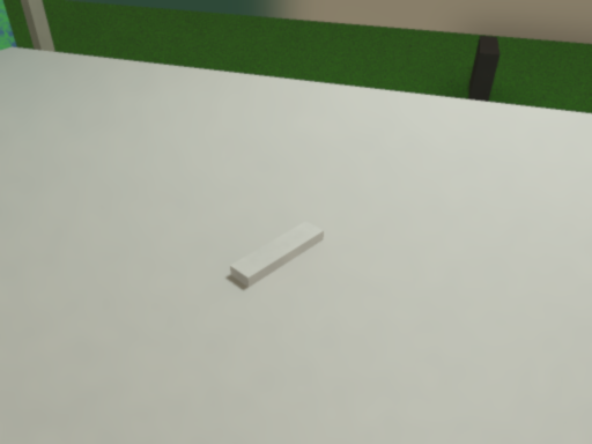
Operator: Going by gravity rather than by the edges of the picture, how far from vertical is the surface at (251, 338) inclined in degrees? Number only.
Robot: 90
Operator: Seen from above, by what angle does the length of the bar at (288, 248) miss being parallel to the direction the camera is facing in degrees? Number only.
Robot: 43
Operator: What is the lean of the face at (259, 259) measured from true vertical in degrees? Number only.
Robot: 90
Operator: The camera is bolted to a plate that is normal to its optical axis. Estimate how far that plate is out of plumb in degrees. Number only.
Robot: 34
